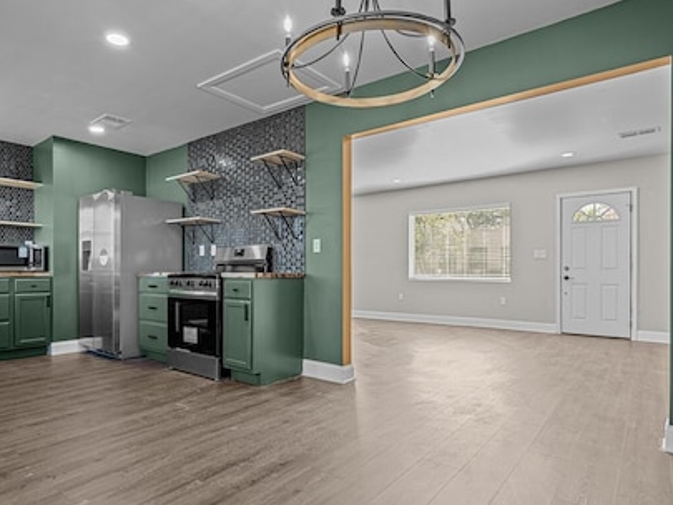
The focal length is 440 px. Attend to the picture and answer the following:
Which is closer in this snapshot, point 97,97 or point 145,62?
point 145,62

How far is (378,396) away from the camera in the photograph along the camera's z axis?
3299mm

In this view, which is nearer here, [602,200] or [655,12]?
[655,12]

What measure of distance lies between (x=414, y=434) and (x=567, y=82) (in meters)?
2.32

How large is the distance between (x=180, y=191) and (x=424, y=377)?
143 inches

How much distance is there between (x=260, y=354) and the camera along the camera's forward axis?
3531 mm

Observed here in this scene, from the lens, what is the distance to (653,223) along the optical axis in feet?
20.0

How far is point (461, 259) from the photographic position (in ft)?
25.3

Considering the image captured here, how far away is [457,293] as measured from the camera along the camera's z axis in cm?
765

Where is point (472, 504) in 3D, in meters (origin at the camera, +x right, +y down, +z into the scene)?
(0.54, 1.00, 1.77)

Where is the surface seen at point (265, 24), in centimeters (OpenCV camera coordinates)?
(-46, -143, 277)

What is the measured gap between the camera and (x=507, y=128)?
16.3 ft

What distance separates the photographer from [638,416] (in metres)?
2.92

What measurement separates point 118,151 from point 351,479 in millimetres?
5153

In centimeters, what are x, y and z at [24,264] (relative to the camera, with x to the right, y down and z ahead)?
(-359, 15, 480)

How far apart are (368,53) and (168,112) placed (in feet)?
6.98

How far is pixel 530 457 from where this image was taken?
2.25 m

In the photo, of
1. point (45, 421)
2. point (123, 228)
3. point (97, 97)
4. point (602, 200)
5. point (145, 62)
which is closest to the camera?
point (45, 421)

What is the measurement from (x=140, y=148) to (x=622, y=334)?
22.5 feet

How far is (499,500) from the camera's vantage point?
71.1 inches

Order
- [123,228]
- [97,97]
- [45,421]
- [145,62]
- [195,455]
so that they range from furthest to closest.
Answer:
1. [123,228]
2. [97,97]
3. [145,62]
4. [45,421]
5. [195,455]

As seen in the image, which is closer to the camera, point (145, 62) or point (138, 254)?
point (145, 62)

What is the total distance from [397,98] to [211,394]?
244cm
